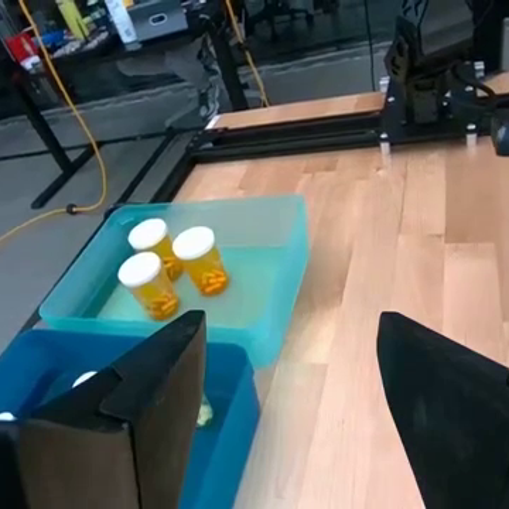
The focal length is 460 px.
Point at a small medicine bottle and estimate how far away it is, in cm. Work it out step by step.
Position in the image: (140, 275)
Opposite edges: (137, 297), (165, 274)
Size in pixels = √((165 - 137)² + (297 - 274)²) = 36 px
True size ≈ 3.8 cm
Distance = focal length × true size / size in pixels = 460 × 3.8 / 36 = 48.6 cm
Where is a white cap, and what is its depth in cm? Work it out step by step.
Position in the image: (194, 242)
Opposite edges: (174, 253), (212, 234)
Size in pixels = √((212 - 174)² + (253 - 234)²) = 42 px
True size ≈ 4.5 cm
Distance = focal length × true size / size in pixels = 460 × 4.5 / 42 = 49.3 cm
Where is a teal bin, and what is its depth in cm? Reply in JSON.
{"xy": [260, 228], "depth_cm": 53.5}
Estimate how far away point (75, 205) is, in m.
2.767
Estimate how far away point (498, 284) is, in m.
0.416
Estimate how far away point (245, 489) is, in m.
0.347
